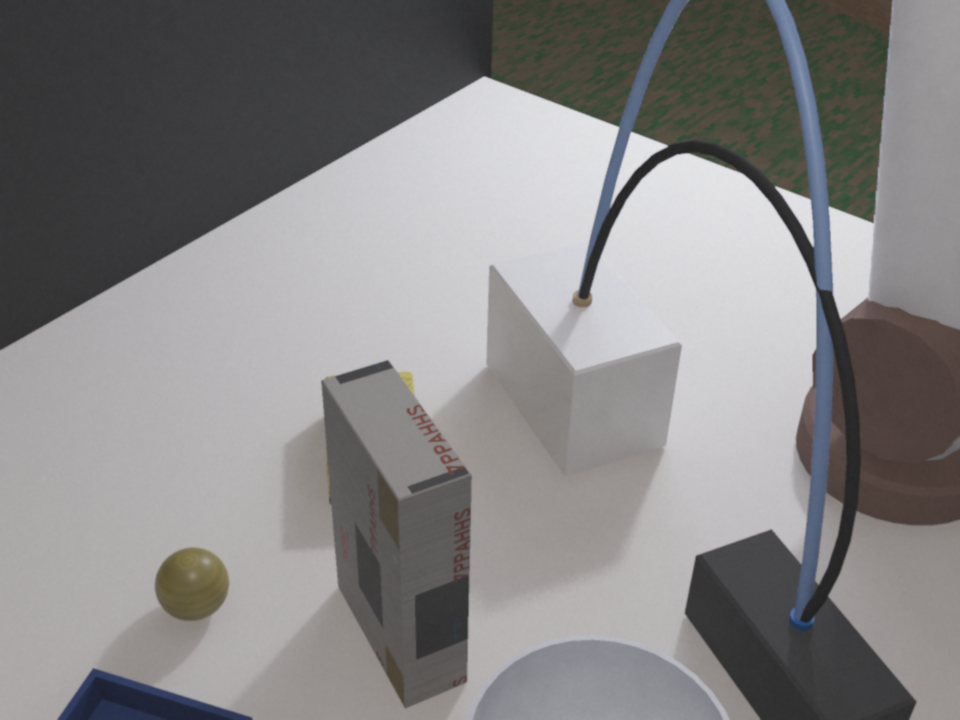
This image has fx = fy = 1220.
Q: how far away is the point at <619, 25> from the camera in this shot
Use a full sentence.
A: The distance from the camera to the point at <619, 25> is 310.7 centimeters.
Q: How far off is the ball at <192, 584> from whoever took this picture? Use a full sentence.
A: The ball at <192, 584> sits 69.7 centimeters from the camera.
Q: farther from camera: the point at <397, 534> or the point at <341, 133>? Use a full sentence.
A: From the camera's viewpoint, the farther of the point at <397, 534> and the point at <341, 133> is the point at <341, 133>.
